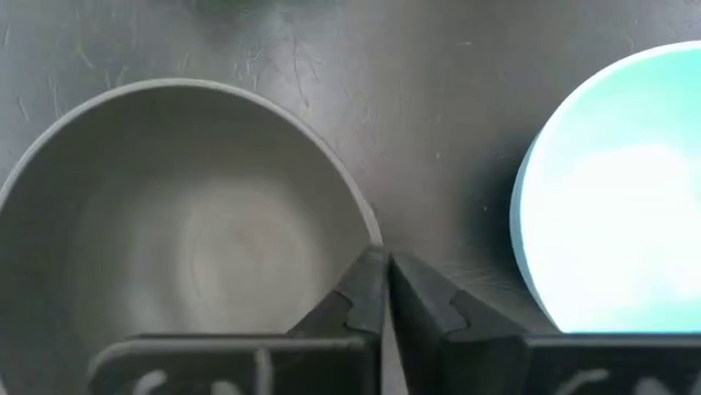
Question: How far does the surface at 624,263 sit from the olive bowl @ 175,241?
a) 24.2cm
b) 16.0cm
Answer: a

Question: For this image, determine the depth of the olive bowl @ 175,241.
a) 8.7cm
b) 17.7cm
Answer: b

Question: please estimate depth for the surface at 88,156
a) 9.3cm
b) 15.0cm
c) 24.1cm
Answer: b

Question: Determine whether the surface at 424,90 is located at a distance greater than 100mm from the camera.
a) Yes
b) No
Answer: a

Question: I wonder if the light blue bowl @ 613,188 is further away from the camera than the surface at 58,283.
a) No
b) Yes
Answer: b

